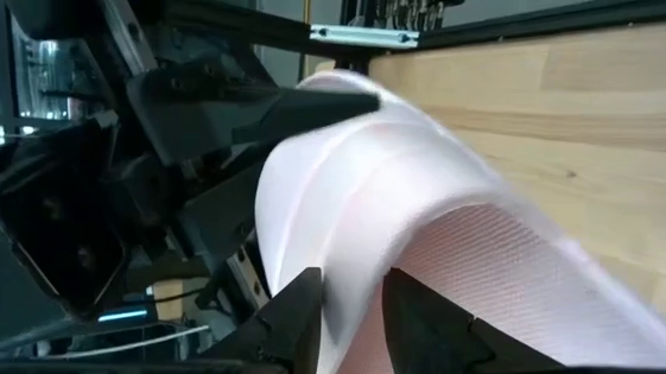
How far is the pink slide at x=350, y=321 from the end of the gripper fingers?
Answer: 0.6 in
